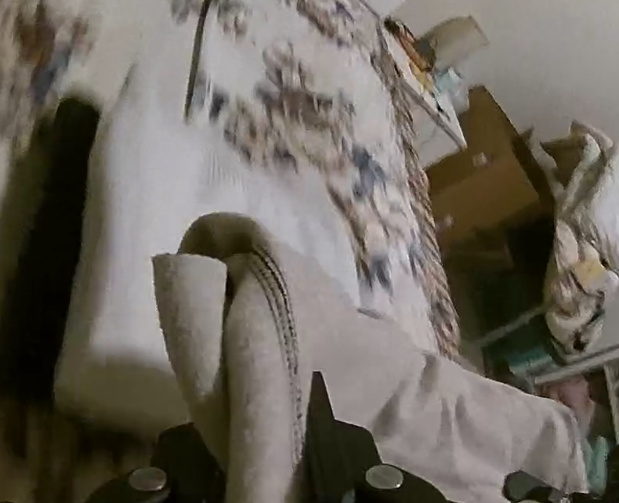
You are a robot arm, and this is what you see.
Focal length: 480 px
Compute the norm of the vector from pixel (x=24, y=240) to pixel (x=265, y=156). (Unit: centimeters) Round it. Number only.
32
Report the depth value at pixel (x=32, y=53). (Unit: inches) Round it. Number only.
14
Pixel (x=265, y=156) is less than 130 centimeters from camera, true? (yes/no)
yes
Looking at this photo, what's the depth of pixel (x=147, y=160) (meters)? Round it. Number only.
0.28
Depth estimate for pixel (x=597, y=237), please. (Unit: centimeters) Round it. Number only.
144
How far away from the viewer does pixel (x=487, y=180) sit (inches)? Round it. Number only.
64
